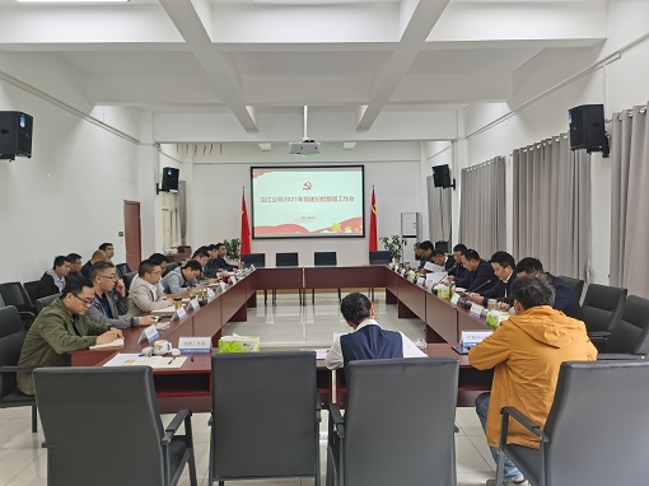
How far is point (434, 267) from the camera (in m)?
6.986
